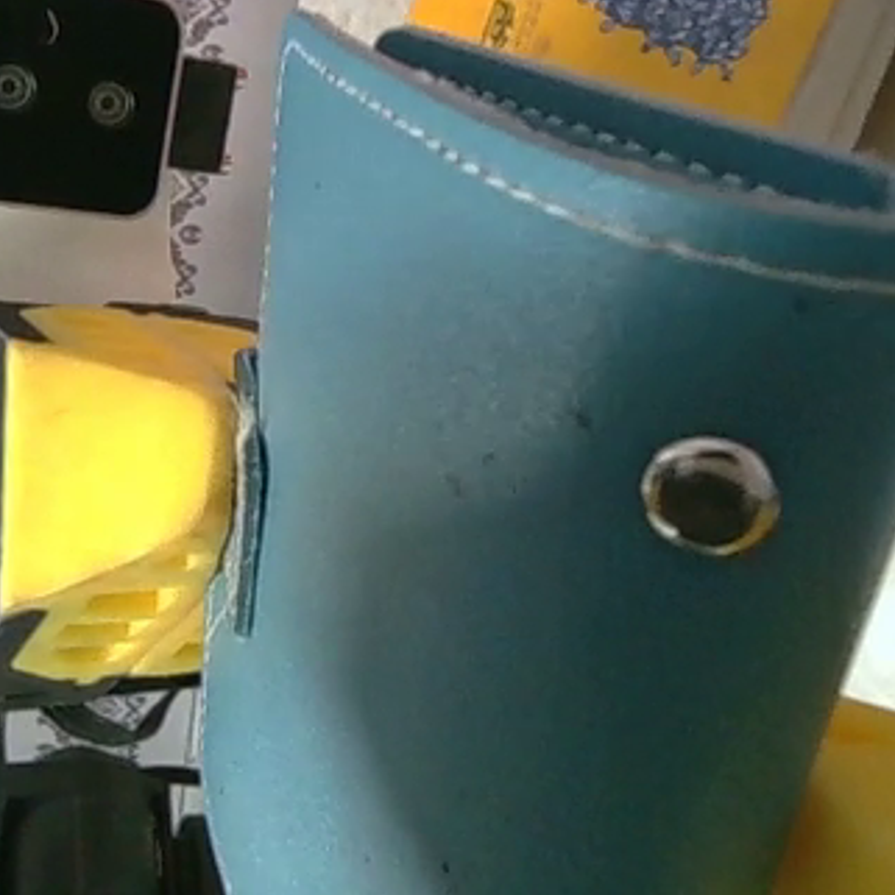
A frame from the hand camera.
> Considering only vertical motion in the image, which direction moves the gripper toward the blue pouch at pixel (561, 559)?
Up
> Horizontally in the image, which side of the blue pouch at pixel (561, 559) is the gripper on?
Left
